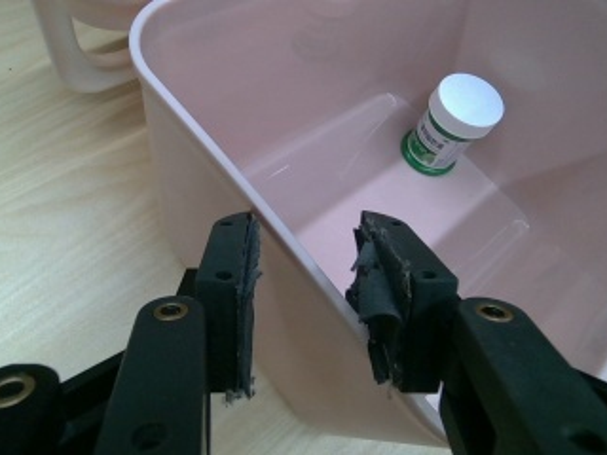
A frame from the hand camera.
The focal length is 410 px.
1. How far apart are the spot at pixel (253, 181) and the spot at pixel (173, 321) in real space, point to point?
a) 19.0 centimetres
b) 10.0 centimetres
a
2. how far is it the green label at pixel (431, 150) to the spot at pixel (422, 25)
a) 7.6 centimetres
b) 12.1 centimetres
a
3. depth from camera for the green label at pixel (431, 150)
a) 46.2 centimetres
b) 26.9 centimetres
b
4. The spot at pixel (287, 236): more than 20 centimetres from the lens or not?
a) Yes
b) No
b
